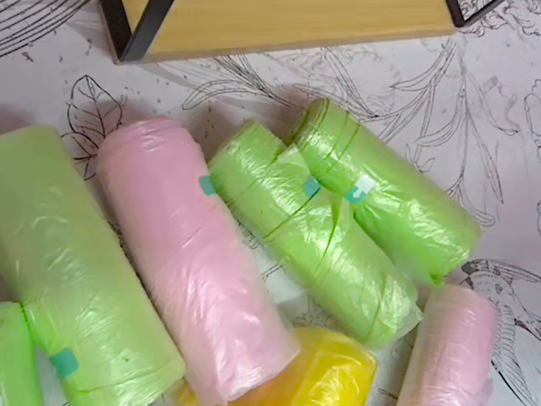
Question: Answer true or false: the lime green roll seen at x=419, y=224 is to the right of the pink roll seen at x=190, y=256. Format: JSON
Answer: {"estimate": "true"}

Question: Nudging the lime green roll seen at x=419, y=224 so it sits further from the image's vertical centre line means moving it which way, right or left? Format: JSON
Answer: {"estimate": "right"}

